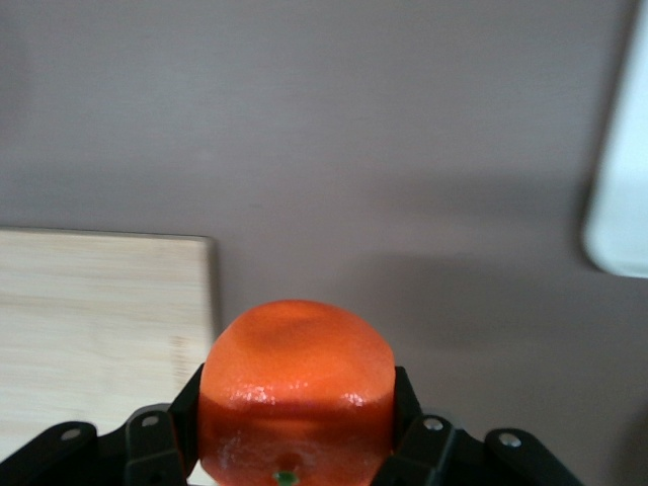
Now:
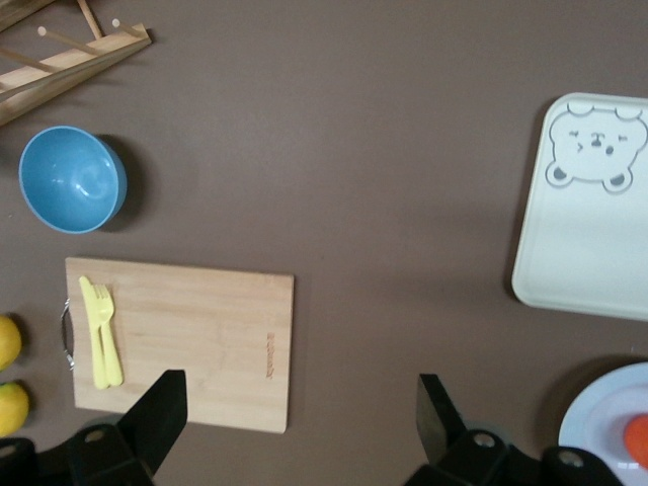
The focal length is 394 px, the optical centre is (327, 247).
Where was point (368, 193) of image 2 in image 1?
[329, 87]
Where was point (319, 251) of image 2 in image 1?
[250, 196]
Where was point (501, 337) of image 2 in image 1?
[563, 332]
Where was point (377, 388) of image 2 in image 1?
hidden
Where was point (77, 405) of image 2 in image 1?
out of view
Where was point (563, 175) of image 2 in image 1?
out of view
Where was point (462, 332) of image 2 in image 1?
[496, 326]
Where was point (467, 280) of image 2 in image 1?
[506, 238]
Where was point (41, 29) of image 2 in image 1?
out of view
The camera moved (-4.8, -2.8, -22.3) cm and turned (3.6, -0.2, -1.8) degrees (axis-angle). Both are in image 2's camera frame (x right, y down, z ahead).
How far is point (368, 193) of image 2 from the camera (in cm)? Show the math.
Same point in image 1: (329, 87)
Lens distortion: small
Without the rotation = (329, 87) rotated by (-3.6, 0.2, 1.8) degrees = (335, 115)
Disparity in y = 115 − 193 = -78 px
Pixels from centre = 115 − 247 = -132 px
Depth = (focal length × move down − pixels from centre × move ahead) / disparity = (394 × (-2.8) − (-132) × (-22.3)) / (-78) = (-1103.2 − 2943.6) / (-78) = -4046.8 / (-78) = 51.9 cm
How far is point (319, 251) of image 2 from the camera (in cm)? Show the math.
Same point in image 1: (250, 196)
Lens distortion: small
Without the rotation = (250, 196) rotated by (-3.6, 0.2, 1.8) degrees = (253, 219)
Disparity in x = 253 − 319 = -66 px
Pixels from centre = 253 − 327 = -74 px
Depth = (focal length × move right − pixels from centre × move ahead) / disparity = (394 × (-4.8) − (-74) × (-22.3)) / (-66) = (-1891.2 − 1650.2) / (-66) = -3541.4 / (-66) = 53.7 cm
